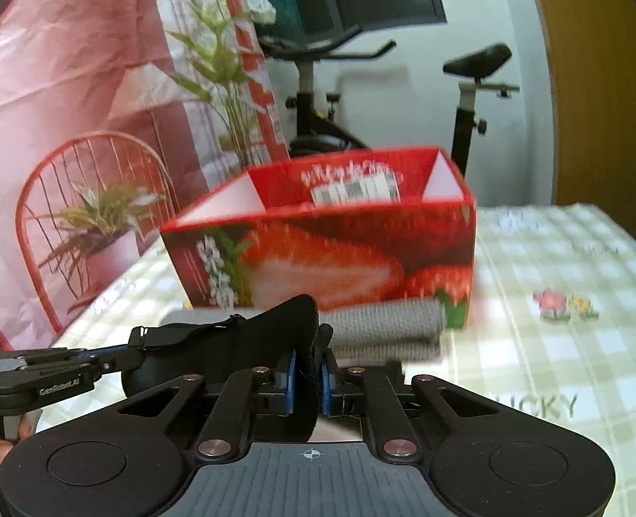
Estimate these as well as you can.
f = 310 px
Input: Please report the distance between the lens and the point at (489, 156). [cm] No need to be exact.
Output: Maybe 113 centimeters.
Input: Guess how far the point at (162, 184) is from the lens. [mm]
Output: Estimated at 703 millimeters.
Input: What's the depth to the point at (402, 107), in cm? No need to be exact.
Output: The depth is 120 centimeters.
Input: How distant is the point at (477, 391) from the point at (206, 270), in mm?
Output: Straight line: 284 millimeters.
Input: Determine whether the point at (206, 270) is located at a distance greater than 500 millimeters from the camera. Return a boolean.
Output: false
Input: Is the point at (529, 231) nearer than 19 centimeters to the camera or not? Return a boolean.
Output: false
